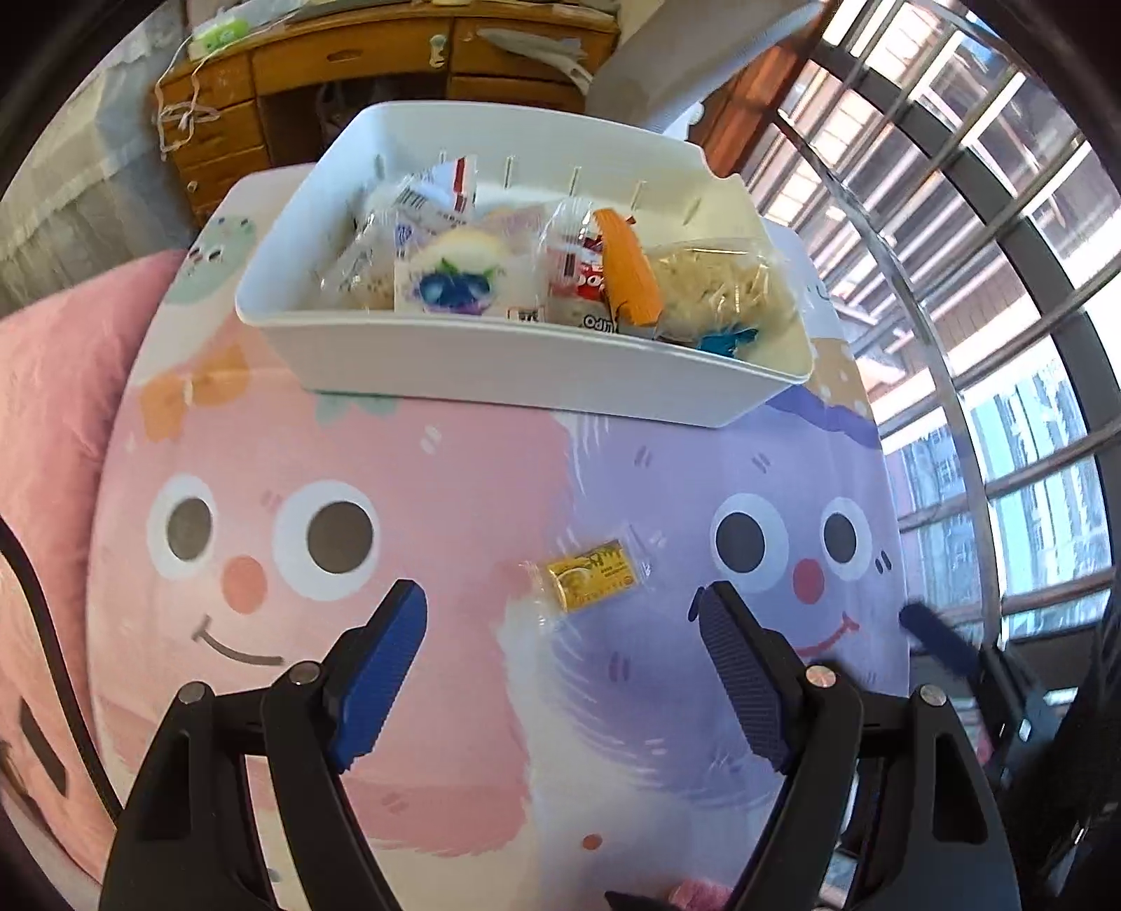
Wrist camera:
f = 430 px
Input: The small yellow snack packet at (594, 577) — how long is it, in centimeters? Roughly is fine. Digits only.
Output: 5
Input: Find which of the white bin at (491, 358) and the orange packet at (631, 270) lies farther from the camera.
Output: white bin
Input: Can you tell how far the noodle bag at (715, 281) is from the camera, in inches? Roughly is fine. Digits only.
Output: 9
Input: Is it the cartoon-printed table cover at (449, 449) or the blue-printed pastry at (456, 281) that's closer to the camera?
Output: blue-printed pastry
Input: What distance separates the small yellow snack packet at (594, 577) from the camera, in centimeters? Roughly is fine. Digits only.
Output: 22
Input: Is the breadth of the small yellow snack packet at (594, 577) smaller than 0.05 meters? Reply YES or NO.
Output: YES
